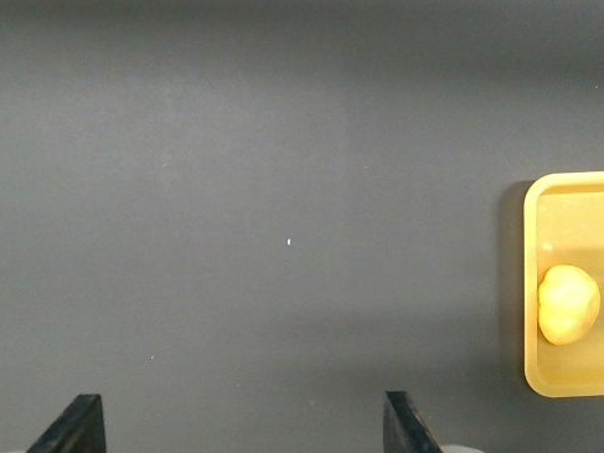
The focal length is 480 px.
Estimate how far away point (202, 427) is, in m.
0.596
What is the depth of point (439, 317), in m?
0.586
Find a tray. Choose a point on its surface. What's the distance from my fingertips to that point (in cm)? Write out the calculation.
Where the fingertips would meet: pixel (245, 424), depth ≈ 16.4 cm
Tray: pixel (600, 224), depth ≈ 57.5 cm
Ahead = object depth - fingertip depth = 57.5 - 16.4 = 41.1 cm
Right of the fingertips ≈ 40.3 cm
Down from the fingertips ≈ -8.4 cm
Straight-line distance = sqrt(ahead^2 + right^2 + down^2) = sqrt(41.1^2 + 40.3^2 + (-8.4)^2) = 58.2 cm
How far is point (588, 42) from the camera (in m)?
0.560
